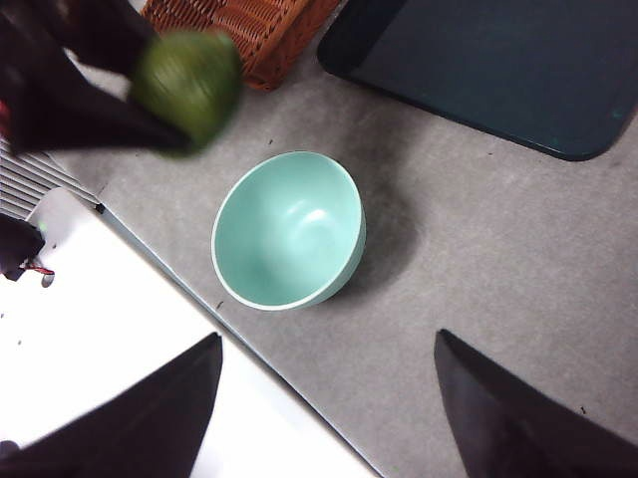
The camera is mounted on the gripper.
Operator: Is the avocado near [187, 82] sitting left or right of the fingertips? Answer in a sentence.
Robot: Measured against the claw, the avocado near [187, 82] lies left.
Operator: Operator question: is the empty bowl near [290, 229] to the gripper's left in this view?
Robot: Yes.
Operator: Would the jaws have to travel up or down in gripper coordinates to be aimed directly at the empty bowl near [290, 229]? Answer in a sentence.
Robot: In gripper coordinates, pointing straight at the empty bowl near [290, 229] requires the gripper to move down.
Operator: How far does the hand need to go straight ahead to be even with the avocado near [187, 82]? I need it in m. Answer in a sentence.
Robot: To be level with the avocado near [187, 82], the gripper must still advance 0.099 metres.
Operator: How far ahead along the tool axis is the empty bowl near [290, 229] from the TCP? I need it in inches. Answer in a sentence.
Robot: Depth-wise, along the approach, the empty bowl near [290, 229] lies in front of the fingers by 9.8 inches.
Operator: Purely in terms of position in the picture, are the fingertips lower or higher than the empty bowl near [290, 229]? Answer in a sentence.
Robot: The fingertips are lower in the picture.
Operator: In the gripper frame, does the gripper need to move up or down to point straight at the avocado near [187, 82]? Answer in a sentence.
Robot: In gripper coordinates, the vertical direction toward the avocado near [187, 82] is up.
